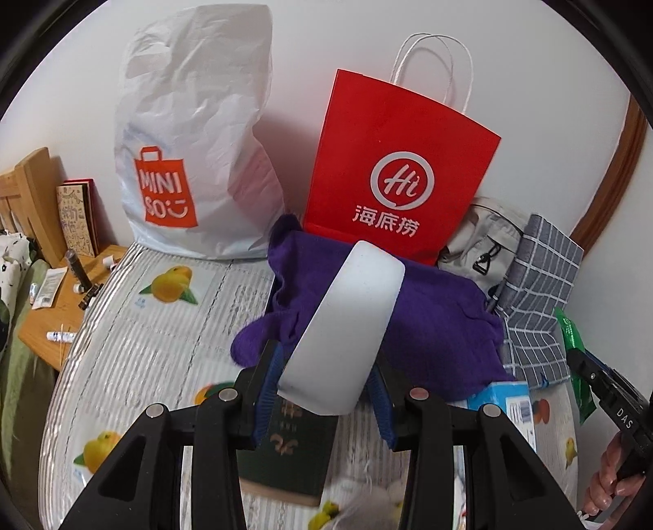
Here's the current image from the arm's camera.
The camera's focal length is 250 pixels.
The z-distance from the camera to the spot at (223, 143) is 19.4 centimeters.
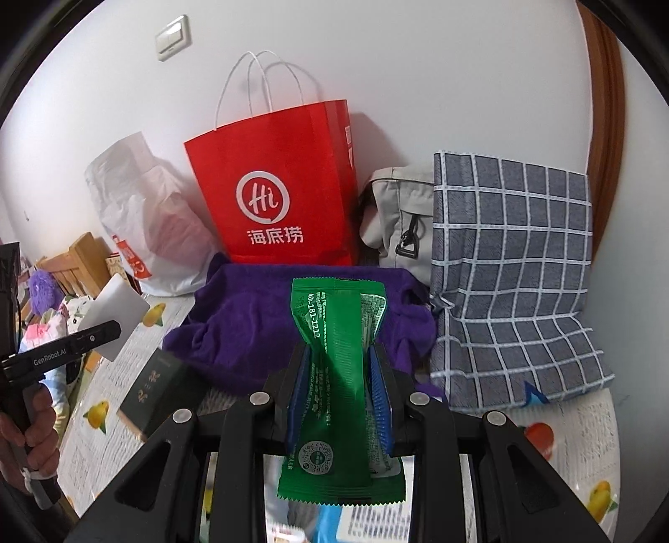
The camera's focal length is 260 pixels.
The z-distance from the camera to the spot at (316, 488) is 7.4 centimeters.
